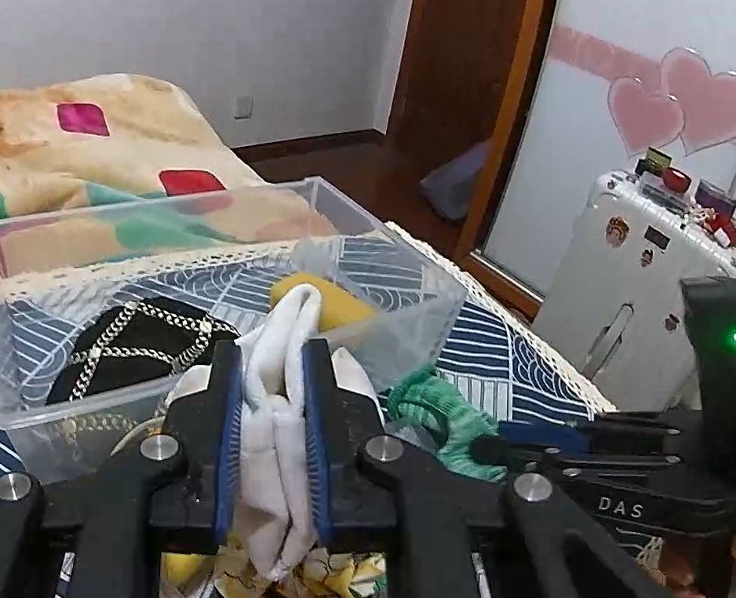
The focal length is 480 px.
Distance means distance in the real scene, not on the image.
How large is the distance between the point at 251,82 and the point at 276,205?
166.0 centimetres

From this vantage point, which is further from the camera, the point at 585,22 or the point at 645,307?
the point at 585,22

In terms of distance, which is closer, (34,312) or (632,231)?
(34,312)

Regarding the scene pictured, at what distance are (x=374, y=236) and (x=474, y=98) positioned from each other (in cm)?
192.7

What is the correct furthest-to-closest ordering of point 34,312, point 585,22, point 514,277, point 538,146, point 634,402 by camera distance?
point 514,277
point 538,146
point 585,22
point 634,402
point 34,312

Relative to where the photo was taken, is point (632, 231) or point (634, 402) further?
point (634, 402)

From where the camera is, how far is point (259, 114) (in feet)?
6.23

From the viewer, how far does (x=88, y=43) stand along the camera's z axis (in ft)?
3.89

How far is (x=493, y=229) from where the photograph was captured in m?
1.52

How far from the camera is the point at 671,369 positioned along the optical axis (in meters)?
0.79

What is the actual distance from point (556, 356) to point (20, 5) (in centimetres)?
156.0

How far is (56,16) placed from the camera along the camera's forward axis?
105.1 centimetres

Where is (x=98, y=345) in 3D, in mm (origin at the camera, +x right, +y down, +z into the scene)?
(-145, 29, 234)

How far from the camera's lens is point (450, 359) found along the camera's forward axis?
355 mm

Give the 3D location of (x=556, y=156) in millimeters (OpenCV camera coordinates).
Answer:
(560, -387, 1283)

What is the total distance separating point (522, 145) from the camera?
1.34 meters

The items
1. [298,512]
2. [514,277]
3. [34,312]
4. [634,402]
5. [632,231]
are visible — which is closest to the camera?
[298,512]

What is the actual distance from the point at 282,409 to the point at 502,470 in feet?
0.49

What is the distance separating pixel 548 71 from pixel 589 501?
1328mm

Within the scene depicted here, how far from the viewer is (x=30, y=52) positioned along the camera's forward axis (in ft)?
3.47

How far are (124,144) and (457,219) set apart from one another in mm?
1458

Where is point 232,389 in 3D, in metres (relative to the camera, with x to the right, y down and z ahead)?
(-0.028, 0.020, 0.099)

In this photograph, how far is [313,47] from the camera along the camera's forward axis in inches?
74.09
